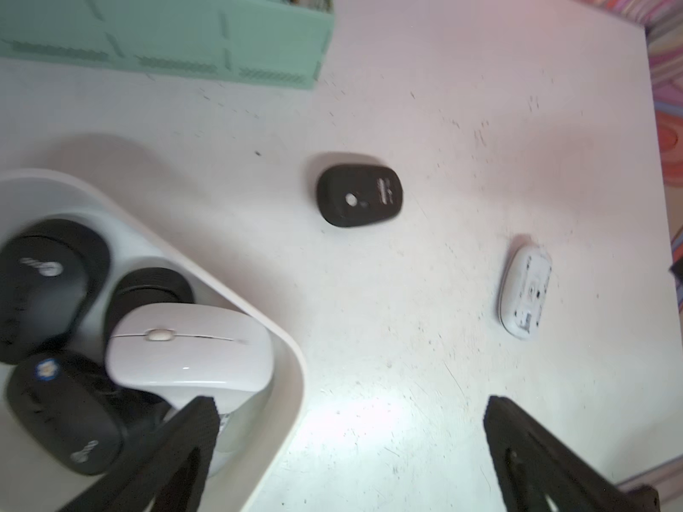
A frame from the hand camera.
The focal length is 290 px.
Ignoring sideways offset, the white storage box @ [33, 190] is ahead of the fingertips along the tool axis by 13 cm.
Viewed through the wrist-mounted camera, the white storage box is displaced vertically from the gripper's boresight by 3 cm up.
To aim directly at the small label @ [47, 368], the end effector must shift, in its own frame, down.
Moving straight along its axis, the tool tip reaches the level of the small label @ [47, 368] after 7 cm.
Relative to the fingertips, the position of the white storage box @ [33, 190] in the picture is higher.
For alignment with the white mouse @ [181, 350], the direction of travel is left.
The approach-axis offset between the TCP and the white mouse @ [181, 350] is 8 cm.
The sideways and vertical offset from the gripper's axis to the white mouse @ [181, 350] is 11 cm to the left and 5 cm down.
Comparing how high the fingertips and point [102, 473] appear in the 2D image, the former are higher.
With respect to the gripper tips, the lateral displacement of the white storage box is 22 cm to the left.
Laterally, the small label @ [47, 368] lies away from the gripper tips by 20 cm to the left.
